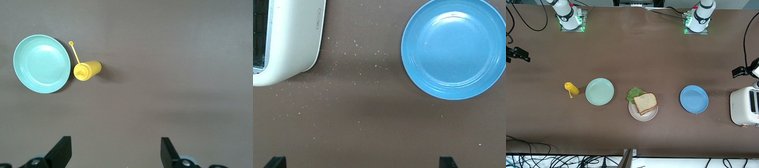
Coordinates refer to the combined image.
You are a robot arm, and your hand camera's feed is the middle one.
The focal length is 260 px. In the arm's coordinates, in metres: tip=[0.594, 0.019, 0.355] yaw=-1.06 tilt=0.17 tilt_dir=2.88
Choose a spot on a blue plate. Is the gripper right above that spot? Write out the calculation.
Blue plate: at (456, 47)
Where the gripper would land: (396, 57)
Gap right in the image ≈ 0.116 m
Gap up in the image ≈ 0.020 m
Image right, in the arm's axes = (cos(yaw), sin(yaw)) = (cos(-1.06), sin(-1.06)) = (0.489, -0.872)
Image up, in the arm's axes = (-sin(yaw), cos(yaw)) = (0.872, 0.489)
Move = gap right · image right + gap up · image up = 0.116 · (0.489, -0.872) + 0.020 · (0.872, 0.489) = (0.074, -0.091) m
New position = tip + move = (0.594, 0.019) + (0.074, -0.091) = (0.668, -0.072) m
Length of the move = √(0.074² + (-0.091)²) = 0.117 m
Lined up (within 0.02 m)? 0.117 ≥ 0.02, so no
